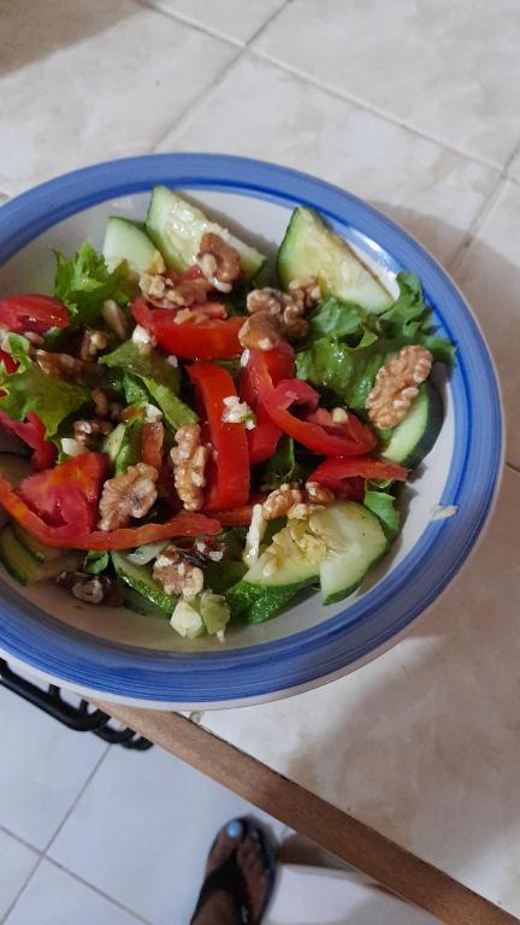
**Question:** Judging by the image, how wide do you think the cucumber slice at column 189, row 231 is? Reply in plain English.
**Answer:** About 0.9 inches across.

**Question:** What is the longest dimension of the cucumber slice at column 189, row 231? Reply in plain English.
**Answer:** 1.8 inches or so.

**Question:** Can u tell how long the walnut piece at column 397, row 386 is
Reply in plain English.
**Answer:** Estimated 1.2 inches.

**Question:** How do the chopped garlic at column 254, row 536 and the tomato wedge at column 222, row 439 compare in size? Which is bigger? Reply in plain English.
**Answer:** Looks like the tomato wedge.

